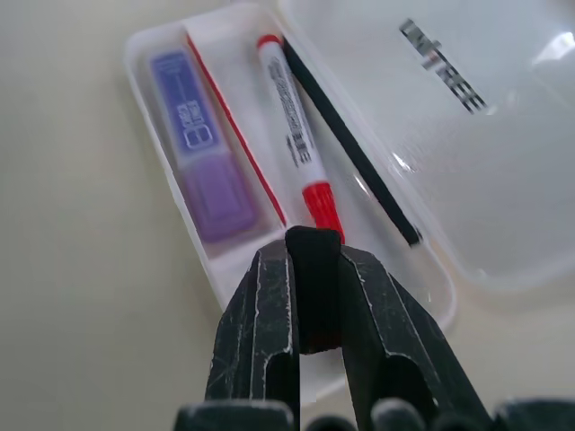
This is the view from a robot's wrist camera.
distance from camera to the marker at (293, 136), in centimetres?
16.8 centimeters
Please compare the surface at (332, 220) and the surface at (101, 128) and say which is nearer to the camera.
the surface at (332, 220)
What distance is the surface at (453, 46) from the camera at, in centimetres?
14.3 centimeters
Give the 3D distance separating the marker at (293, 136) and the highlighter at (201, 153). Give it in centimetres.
4.3 centimeters
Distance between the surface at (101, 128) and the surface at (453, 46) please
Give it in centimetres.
16.8 centimeters
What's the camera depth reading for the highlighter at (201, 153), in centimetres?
15.9 centimeters
